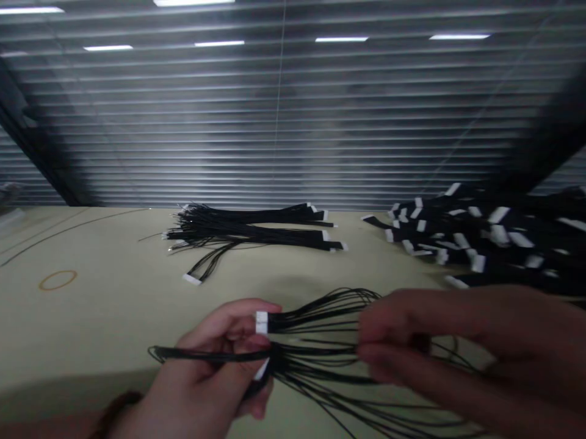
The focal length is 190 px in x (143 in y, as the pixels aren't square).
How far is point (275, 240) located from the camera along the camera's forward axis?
1.194 feet

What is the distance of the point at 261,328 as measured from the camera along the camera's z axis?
0.447ft

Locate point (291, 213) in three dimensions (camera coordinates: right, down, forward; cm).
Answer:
(-0.6, -1.7, 45.7)

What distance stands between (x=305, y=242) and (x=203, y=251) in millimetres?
187

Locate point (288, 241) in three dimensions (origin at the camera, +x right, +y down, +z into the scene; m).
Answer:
(-0.011, 0.054, 0.366)

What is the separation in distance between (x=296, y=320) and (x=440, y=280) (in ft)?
0.830

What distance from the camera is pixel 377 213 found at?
19.84 inches

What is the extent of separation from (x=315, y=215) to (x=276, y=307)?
13.25 inches

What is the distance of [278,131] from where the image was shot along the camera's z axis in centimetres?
55.3

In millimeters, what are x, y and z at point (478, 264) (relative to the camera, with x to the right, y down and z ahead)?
(251, 85, 343)

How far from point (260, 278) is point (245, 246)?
0.284 feet

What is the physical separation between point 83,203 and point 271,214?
51.6 cm

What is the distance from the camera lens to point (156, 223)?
1.188 ft

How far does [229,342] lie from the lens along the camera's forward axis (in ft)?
0.469

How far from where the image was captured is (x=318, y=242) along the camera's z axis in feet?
1.223

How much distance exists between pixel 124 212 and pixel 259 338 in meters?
0.487

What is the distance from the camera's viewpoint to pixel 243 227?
0.386m

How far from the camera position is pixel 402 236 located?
0.414m
